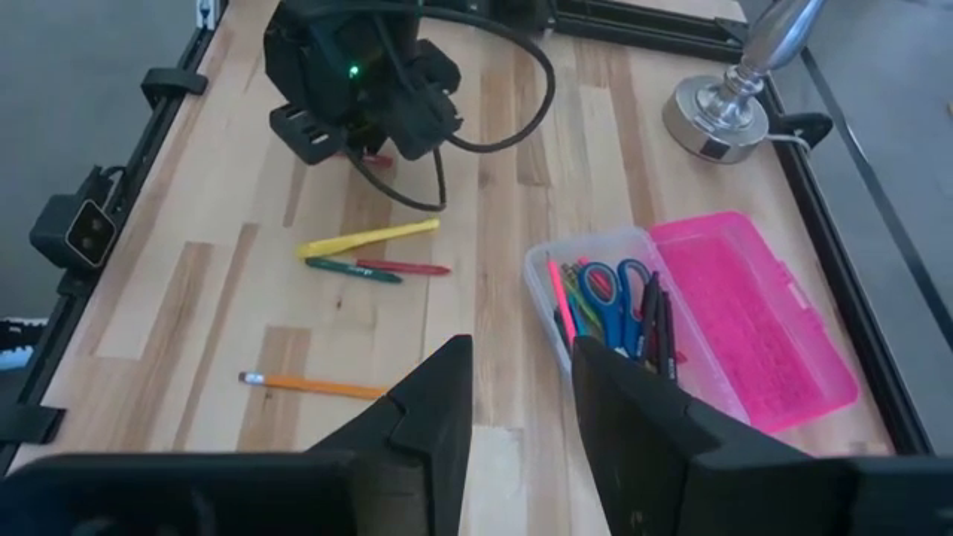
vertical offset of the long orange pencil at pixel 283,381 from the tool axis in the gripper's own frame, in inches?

To line the gripper up with the long orange pencil at pixel 283,381 in its own frame, it must move 6.4 in down.

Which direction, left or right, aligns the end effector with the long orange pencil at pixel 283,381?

Compared with the jaws, the long orange pencil at pixel 283,381 is off to the left.

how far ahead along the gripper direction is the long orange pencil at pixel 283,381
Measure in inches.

Depth-wise, along the approach, the long orange pencil at pixel 283,381 lies in front of the fingers by 9.2 in.

